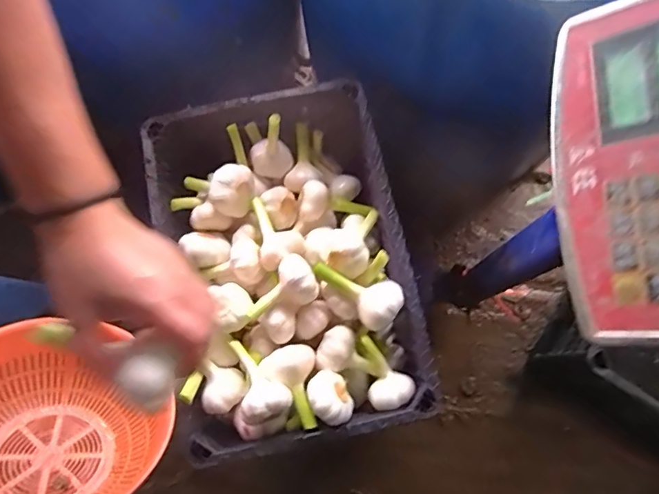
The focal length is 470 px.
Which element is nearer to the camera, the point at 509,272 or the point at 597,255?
the point at 597,255

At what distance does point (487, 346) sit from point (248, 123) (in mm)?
568

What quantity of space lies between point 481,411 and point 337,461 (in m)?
0.268

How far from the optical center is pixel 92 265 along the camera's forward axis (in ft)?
0.977

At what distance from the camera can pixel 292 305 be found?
58.2 cm

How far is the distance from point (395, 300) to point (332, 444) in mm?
403

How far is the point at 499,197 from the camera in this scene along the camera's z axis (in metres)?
0.923

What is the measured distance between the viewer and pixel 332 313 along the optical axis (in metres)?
0.595

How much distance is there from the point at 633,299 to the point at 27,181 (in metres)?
0.376

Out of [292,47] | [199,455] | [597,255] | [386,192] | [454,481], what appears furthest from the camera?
[292,47]

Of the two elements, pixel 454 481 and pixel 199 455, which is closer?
pixel 199 455

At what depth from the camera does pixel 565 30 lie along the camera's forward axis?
1.138 ft

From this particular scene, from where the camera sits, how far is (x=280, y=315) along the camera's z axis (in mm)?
553

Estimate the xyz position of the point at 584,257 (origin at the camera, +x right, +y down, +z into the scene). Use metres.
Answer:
(0.166, 0.007, 0.305)

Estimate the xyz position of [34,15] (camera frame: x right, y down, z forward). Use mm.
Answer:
(-169, -133, 273)

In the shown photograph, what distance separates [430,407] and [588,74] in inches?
14.44

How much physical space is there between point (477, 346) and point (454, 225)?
0.776 feet

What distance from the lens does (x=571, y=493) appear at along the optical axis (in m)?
0.772

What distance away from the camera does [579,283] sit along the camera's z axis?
303 millimetres

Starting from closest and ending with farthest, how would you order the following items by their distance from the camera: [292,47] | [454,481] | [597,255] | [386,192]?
[597,255], [386,192], [454,481], [292,47]

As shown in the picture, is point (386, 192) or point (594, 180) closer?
point (594, 180)

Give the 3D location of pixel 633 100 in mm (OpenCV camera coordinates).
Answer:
(202, -97, 310)

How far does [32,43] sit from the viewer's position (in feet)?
0.897
